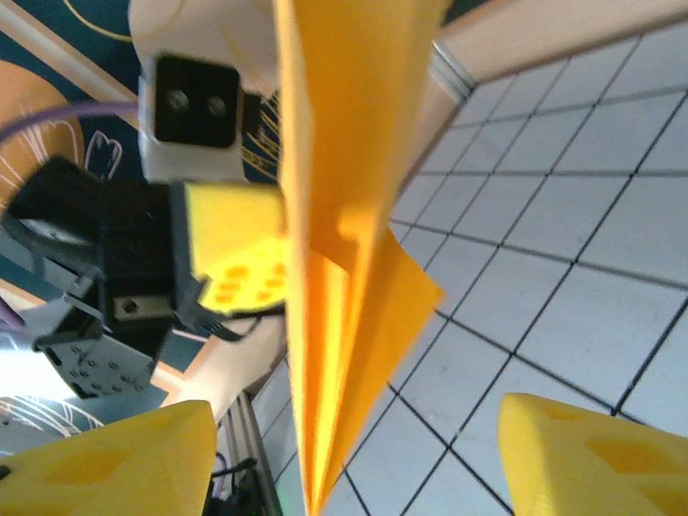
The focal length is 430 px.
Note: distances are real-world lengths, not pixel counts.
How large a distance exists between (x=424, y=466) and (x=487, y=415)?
0.249 ft

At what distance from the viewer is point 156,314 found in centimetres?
19.5

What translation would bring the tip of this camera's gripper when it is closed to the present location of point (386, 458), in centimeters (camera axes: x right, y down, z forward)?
(4.1, 16.1, 32.9)

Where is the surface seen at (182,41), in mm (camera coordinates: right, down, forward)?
(-254, -348, 662)

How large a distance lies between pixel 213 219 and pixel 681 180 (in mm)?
383

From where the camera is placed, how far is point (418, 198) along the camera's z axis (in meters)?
0.695

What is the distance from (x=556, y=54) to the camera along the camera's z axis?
2.020 feet

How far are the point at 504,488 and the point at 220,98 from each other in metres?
0.325

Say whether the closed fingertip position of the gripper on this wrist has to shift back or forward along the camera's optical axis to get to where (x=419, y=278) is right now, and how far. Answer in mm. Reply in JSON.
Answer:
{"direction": "forward", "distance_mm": 42}

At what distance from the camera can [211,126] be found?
20.9 centimetres

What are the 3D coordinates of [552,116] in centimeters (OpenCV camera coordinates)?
(26.5, -18.5, 53.6)

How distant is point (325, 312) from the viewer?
12.7 centimetres

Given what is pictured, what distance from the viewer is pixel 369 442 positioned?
0.455 metres

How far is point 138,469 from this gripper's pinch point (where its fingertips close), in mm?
44

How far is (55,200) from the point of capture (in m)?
0.234

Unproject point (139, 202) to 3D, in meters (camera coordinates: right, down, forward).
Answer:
(-0.091, -0.027, 0.189)

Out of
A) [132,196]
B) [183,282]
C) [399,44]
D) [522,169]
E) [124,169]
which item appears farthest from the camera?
[124,169]

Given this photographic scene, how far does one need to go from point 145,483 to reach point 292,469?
0.522 meters

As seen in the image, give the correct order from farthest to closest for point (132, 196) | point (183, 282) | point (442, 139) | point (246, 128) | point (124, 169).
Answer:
1. point (442, 139)
2. point (124, 169)
3. point (246, 128)
4. point (132, 196)
5. point (183, 282)

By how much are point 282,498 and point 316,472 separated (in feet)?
1.459

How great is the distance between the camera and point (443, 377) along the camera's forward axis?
1.395 feet

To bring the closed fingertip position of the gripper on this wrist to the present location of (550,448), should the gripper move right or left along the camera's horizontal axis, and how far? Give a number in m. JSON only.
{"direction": "right", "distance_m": 0.032}

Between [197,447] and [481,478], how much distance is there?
313mm

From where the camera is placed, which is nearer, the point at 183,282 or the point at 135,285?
the point at 183,282

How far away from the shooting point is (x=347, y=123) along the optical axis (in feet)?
0.373

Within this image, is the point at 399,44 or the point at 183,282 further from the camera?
the point at 183,282

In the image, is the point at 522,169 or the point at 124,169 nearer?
the point at 522,169
